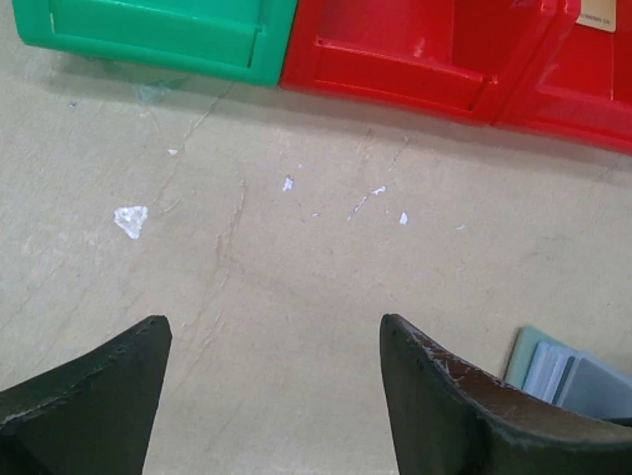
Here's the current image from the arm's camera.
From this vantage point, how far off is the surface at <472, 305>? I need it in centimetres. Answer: 29.2 cm
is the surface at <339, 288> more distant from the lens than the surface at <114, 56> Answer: Yes
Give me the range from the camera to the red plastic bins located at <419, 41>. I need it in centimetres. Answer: 29.7 cm
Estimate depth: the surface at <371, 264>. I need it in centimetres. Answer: 27.8 cm
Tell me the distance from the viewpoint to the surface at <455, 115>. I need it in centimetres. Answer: 27.2 cm
